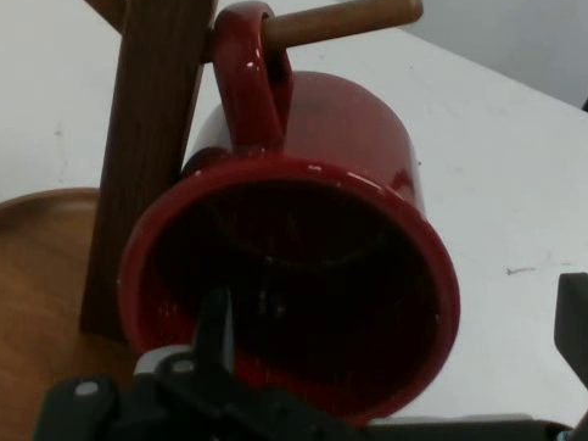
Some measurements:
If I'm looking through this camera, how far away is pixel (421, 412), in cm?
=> Its depth is about 32.7 centimeters.
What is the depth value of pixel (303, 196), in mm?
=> 272 millimeters or so.
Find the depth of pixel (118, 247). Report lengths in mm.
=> 249 millimeters, roughly.
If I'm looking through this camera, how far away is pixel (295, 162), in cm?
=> It's roughly 19.5 centimeters from the lens.
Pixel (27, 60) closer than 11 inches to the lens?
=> Nope.
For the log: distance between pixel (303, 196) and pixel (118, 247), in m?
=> Straight line: 0.070 meters.
